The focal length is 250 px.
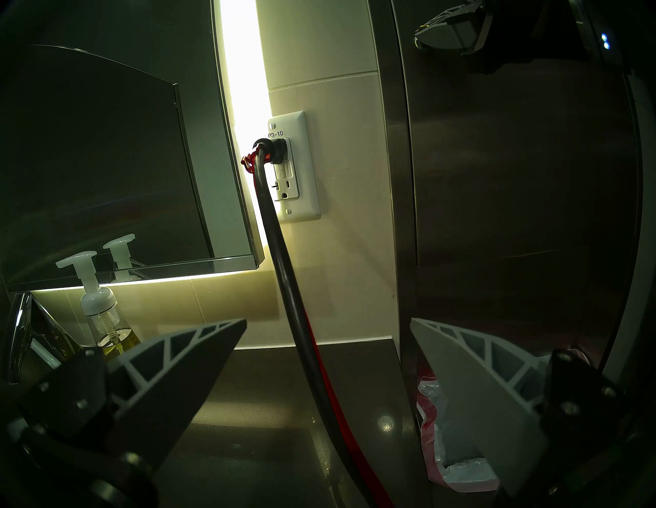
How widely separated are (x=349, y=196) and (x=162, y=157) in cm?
20.9

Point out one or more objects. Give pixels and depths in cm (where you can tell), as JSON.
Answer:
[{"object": "dark counter", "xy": [270, 407], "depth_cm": 26.7}, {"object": "wall outlet", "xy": [295, 169], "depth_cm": 27.9}, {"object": "black-and-red cable", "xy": [302, 337]}]

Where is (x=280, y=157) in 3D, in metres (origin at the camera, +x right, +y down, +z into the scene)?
(-0.051, -0.107, 0.267)

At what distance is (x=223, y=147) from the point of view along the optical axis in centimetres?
22.8

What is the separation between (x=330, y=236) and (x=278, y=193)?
0.080m

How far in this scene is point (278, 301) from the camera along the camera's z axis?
0.341 meters

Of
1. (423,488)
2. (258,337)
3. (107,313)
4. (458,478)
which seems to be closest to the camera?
(423,488)

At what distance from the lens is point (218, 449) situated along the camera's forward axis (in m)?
0.218

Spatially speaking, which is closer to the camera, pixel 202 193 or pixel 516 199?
pixel 202 193

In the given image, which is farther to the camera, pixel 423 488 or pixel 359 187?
pixel 359 187

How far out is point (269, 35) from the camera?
0.240 m

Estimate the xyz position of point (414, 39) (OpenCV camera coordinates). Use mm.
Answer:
(93, -230, 228)

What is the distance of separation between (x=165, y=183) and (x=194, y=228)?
57 mm

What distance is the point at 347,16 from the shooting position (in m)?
0.228

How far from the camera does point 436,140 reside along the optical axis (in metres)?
0.262

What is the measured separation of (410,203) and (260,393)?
0.288 m

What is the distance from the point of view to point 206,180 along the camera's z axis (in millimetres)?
240

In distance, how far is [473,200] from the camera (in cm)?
28.0
